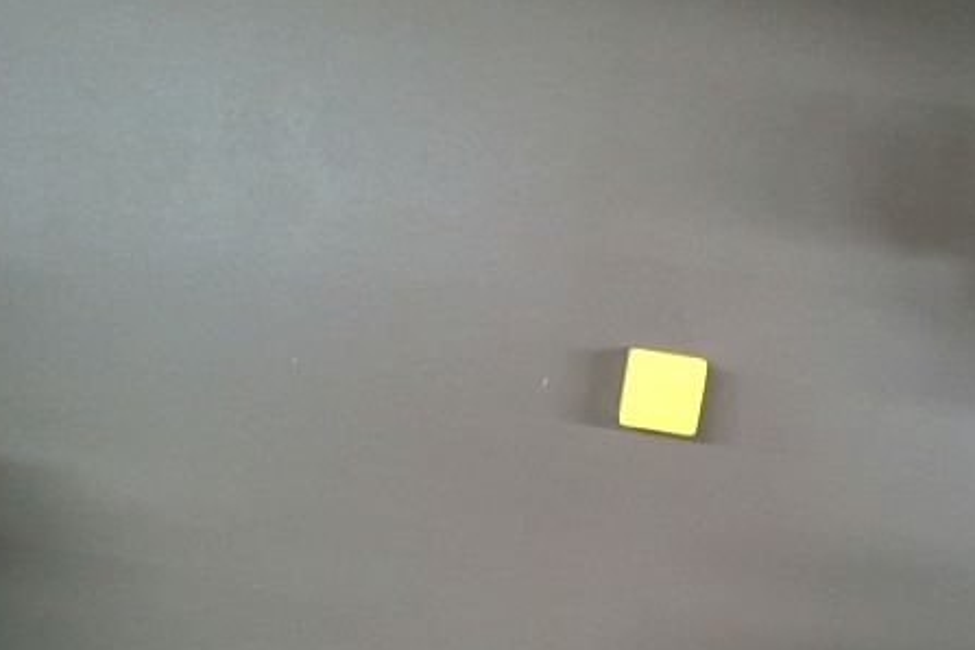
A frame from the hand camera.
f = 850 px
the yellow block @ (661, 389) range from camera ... 537 mm
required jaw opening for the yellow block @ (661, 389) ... 48 mm
